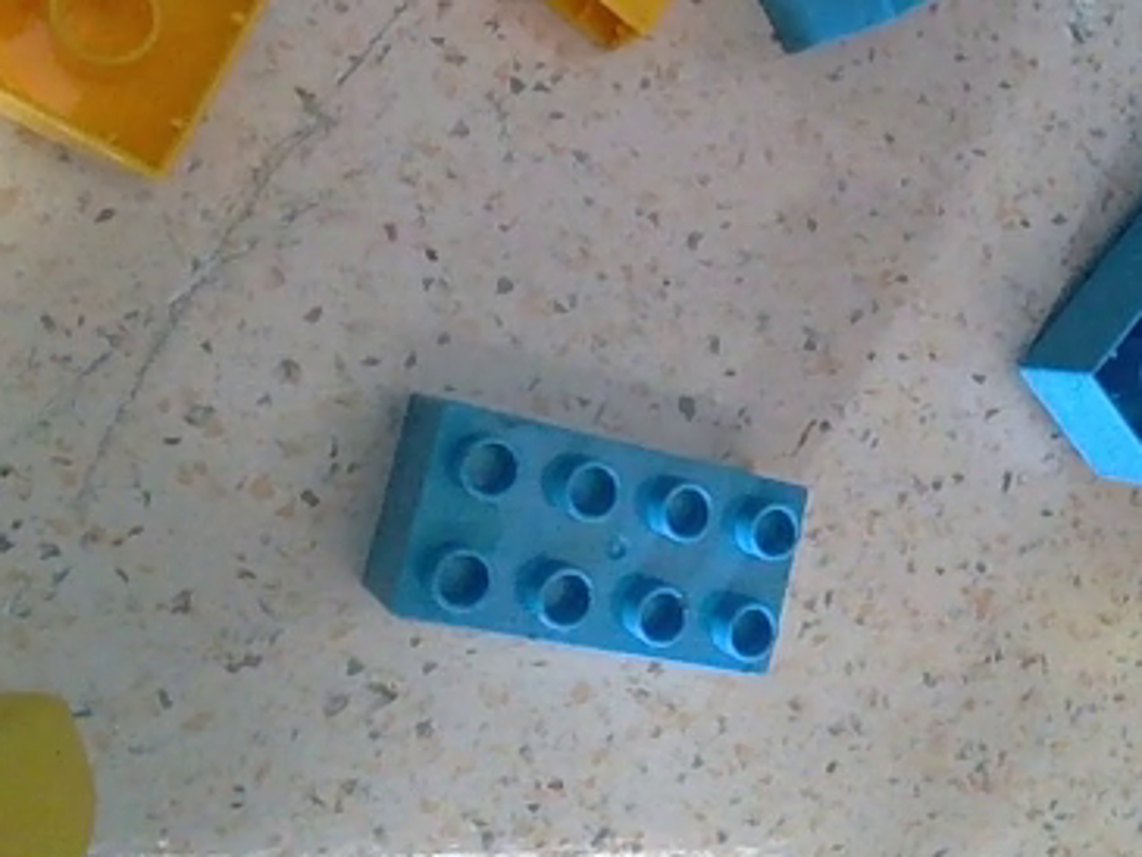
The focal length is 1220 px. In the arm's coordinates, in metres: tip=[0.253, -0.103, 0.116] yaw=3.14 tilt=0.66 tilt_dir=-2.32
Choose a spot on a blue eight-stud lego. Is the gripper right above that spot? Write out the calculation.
Blue eight-stud lego: at (586, 530)
Going straight down, the gripper lands at: (399, 566)
Offset right in the image: about 0.029 m
Offset up in the image: about 0.002 m
Image right, in the arm's axes = (cos(yaw), sin(yaw)) = (cos(3.14), sin(3.14)) = (-1.000, 0.002)
Image up, in the arm's axes = (-sin(yaw), cos(yaw)) = (-0.002, -1.000)
Move = offset right * image right + offset up * image up = 0.029 * (-1.000, 0.002) + 0.002 * (-0.002, -1.000) = (-0.029, -0.002) m
Target = tip + move = (0.253, -0.103) + (-0.029, -0.002) = (0.224, -0.105) m
Distance to move = sqrt((-0.029)^2 + (-0.002)^2) = 0.029 m
Lined up (within 0.02 m)? 0.029 >= 0.02, so no
